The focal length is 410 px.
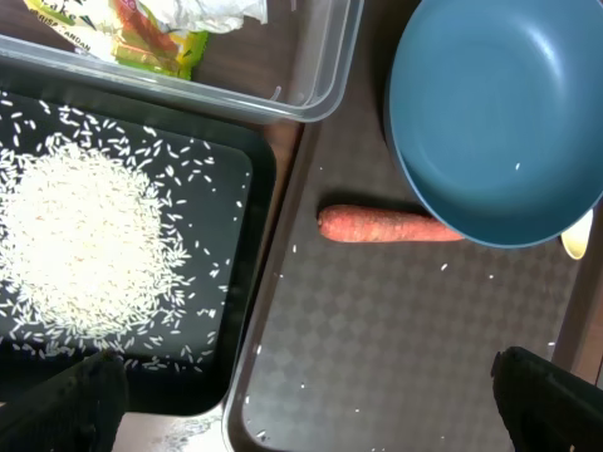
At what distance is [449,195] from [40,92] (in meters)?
0.296

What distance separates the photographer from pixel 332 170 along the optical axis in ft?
1.007

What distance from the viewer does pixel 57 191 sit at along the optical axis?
26.5cm

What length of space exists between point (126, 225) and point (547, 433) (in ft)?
0.867

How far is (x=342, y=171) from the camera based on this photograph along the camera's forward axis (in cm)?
30.9

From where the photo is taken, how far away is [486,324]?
1.158ft

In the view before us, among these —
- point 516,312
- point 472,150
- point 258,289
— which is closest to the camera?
point 258,289

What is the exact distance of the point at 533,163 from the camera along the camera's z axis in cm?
33.9

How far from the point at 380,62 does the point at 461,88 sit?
0.071m

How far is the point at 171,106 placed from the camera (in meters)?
0.270

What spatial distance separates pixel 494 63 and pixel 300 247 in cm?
21.7

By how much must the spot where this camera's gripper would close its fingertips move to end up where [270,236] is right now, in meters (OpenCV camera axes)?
(-0.023, -0.026, 0.206)

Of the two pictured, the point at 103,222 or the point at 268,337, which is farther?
the point at 268,337

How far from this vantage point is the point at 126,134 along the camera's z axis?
0.891ft

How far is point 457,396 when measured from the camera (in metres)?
0.354

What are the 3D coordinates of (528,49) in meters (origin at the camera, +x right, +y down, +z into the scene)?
(0.186, -0.145, 0.329)

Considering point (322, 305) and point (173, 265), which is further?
point (322, 305)

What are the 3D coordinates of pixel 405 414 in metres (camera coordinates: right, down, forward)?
(0.088, 0.160, 0.343)

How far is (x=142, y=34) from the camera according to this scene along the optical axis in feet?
0.775

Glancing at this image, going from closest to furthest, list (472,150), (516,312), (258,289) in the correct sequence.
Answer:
1. (258,289)
2. (472,150)
3. (516,312)

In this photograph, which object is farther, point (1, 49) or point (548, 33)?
point (548, 33)

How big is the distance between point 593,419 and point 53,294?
29.6 cm

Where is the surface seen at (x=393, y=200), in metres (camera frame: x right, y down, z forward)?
(0.073, -0.020, 0.321)

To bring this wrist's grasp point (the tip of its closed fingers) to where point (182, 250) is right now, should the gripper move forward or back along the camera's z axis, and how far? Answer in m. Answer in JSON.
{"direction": "forward", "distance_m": 0.192}

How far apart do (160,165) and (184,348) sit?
0.131 metres

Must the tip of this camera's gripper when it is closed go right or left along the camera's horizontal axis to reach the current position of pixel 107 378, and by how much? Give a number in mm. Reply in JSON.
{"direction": "left", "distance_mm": 44}

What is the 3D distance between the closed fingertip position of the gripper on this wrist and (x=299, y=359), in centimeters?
23.1
